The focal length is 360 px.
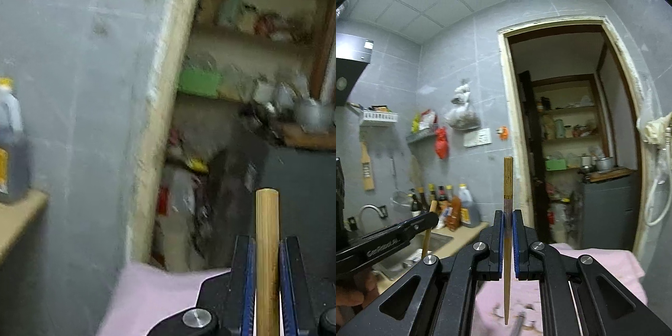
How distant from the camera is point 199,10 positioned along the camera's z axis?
1.881 metres

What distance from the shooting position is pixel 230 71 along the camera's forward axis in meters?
2.031

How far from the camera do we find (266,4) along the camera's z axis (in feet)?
6.274

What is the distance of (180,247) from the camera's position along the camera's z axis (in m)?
1.856

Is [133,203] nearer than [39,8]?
No

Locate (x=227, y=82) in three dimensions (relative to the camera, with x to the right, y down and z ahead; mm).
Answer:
(327, -484, 2009)

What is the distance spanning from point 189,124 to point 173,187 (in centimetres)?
50.0

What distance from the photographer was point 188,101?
2.101m

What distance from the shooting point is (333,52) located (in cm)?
180.6

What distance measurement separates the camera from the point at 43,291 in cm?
92.1

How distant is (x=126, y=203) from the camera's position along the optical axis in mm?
843

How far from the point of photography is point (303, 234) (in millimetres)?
1245

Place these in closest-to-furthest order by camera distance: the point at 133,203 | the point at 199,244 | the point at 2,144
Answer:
1. the point at 2,144
2. the point at 133,203
3. the point at 199,244

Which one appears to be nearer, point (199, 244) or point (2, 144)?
point (2, 144)

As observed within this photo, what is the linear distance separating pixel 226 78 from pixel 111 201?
4.564ft

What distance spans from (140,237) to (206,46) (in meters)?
1.449

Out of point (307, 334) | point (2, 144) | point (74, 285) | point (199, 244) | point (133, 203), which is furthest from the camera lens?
point (199, 244)

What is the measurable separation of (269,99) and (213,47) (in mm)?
442

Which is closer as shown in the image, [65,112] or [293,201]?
[65,112]

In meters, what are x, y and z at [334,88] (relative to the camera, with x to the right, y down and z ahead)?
(0.894, -0.439, 1.801)

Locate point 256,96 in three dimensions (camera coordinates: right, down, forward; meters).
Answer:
(0.478, -0.395, 1.930)

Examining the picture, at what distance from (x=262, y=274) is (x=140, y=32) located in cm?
69.4

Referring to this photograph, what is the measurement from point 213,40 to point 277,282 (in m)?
2.050
